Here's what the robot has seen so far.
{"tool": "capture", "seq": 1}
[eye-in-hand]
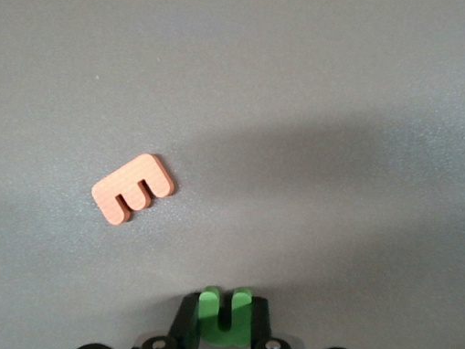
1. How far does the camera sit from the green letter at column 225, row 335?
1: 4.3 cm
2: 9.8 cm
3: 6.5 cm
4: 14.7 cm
4
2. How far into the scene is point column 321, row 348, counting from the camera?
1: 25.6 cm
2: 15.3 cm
2
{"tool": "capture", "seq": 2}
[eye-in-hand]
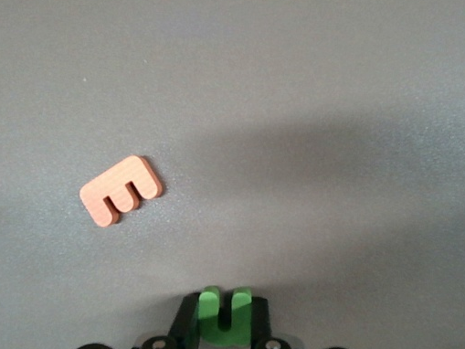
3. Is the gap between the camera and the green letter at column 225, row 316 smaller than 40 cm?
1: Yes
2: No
1
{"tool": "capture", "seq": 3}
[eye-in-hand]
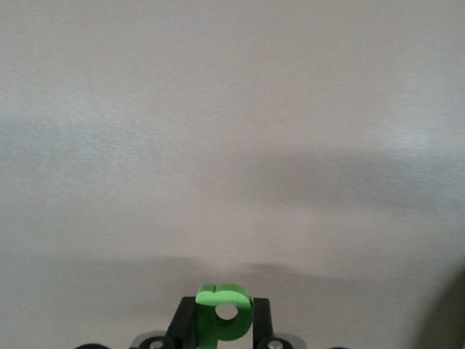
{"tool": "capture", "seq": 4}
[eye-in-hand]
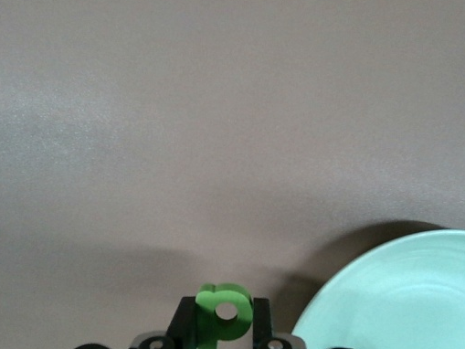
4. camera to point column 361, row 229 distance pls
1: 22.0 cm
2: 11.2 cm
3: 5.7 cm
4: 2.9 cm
1
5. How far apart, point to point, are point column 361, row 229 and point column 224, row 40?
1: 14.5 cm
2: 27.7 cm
1
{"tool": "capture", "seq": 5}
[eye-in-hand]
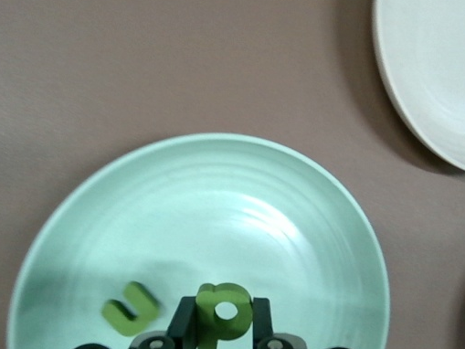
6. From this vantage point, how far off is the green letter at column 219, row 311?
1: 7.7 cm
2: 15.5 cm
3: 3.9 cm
2
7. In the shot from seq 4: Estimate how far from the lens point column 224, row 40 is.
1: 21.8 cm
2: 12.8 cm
1
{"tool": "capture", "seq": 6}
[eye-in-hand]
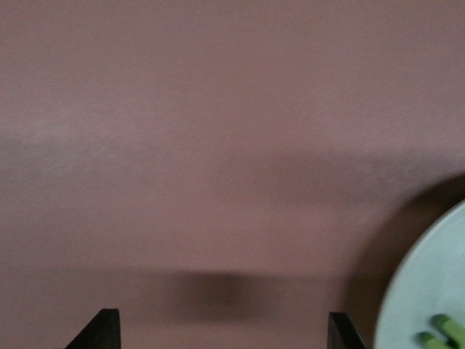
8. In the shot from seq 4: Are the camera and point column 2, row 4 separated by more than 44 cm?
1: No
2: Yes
1
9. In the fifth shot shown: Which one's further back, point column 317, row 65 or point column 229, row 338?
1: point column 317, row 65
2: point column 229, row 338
1
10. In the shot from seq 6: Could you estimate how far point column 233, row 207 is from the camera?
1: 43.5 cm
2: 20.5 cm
2
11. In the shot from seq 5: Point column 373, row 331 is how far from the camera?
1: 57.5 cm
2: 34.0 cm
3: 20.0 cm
3
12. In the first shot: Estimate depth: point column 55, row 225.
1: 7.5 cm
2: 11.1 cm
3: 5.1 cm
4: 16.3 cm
4
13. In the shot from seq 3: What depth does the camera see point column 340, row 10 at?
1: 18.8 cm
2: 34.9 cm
1
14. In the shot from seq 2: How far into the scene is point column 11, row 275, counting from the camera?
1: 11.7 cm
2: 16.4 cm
2
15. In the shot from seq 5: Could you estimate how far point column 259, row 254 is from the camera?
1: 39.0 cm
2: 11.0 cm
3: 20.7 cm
3
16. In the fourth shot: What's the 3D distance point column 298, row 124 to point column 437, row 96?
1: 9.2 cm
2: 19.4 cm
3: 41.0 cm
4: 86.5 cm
1
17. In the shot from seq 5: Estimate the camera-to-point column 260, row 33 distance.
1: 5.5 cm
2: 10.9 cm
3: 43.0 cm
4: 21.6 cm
4
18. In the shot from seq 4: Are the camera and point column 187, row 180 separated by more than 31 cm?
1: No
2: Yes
1
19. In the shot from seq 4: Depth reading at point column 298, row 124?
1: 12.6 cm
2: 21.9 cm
2
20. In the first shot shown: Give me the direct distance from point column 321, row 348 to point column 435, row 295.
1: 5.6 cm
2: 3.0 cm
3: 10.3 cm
1
